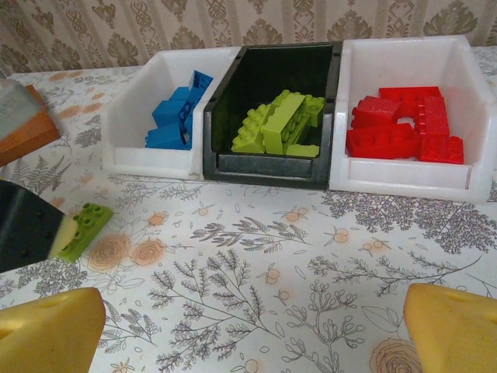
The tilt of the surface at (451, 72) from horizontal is 88°.
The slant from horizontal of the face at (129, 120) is 86°.
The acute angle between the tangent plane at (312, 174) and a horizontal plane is 53°.
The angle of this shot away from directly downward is 44°.
